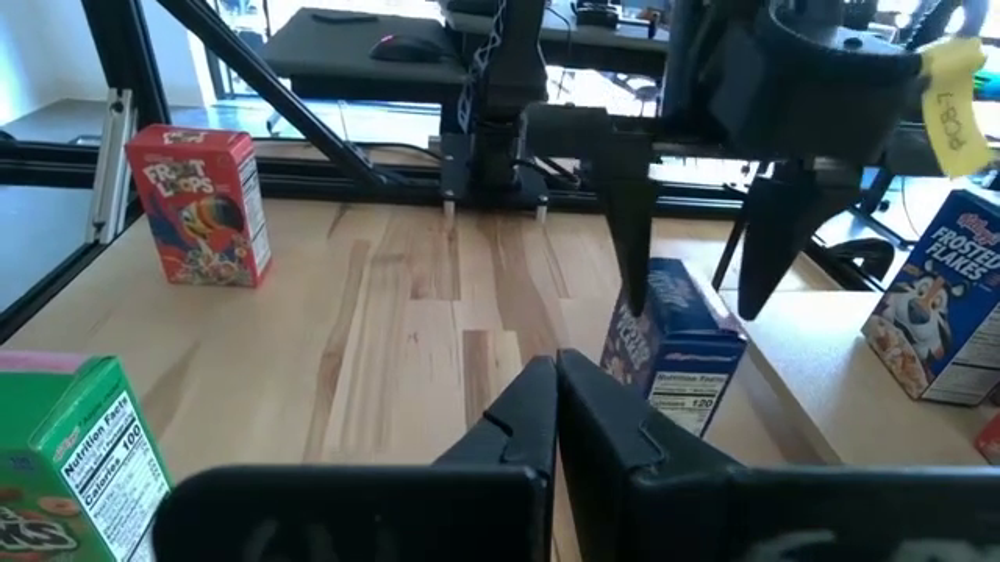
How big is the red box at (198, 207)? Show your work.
Physical size ≈ 12.4 cm
Opposite edges: (186, 129), (211, 283)
Size in pixels = √((211 − 186)² + (283 − 129)²) = 156 px
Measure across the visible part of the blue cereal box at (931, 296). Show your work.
Physical size ≈ 11.1 cm
Opposite edges: (931, 225), (931, 398)
Size in pixels = 398 − 225 = 173 px
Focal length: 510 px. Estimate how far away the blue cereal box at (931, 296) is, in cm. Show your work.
Distance from the camera = focal length × physical size / size in pixels = 510 × 11.1 / 173 = 32.7 cm
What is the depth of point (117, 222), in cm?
46.5
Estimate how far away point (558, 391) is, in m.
0.085
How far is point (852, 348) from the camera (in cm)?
36.9
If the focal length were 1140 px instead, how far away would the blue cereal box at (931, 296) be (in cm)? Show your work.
Distance from the camera = focal length × physical size / size in pixels = 1140 × 11.1 / 173 = 73.1 cm
